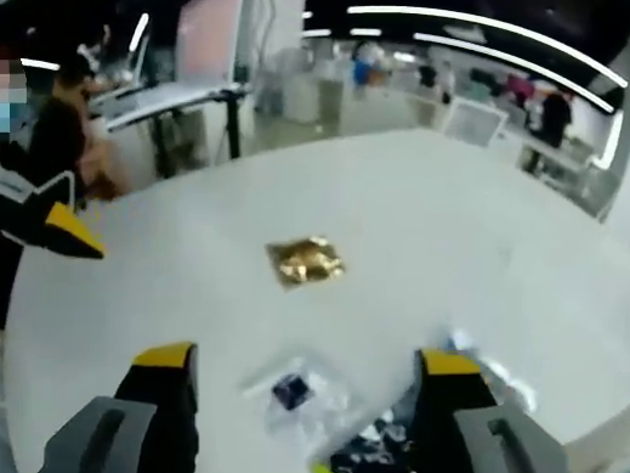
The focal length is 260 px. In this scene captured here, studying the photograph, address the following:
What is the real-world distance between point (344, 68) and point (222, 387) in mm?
3180

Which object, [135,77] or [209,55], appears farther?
[135,77]

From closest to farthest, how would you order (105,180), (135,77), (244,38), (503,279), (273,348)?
(273,348) → (503,279) → (135,77) → (105,180) → (244,38)

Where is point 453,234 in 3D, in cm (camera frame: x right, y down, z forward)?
(18.5, -0.2, 30.9)

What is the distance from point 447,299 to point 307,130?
3046 millimetres

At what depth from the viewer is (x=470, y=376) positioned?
0.239ft

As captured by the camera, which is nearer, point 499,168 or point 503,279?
point 503,279

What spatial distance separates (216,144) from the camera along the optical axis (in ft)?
5.863

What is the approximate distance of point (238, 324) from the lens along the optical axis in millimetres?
191

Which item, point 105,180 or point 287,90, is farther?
point 287,90

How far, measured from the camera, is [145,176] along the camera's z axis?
4.535 ft

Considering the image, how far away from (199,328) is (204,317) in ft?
0.036

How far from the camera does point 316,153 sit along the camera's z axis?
0.500 metres

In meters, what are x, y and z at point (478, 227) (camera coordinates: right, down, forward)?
(0.244, -0.011, 0.328)

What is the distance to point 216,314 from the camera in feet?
0.642

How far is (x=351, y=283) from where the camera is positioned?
234mm

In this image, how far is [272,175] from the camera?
1.332ft

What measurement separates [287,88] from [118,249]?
139.35 inches

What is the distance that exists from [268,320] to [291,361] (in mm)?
41

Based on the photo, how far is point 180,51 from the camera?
0.500m

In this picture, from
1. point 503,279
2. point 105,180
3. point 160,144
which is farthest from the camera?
point 160,144

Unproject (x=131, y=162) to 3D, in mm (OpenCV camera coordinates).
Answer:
(-1145, -462, 1271)

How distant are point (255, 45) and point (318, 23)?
1.482 metres
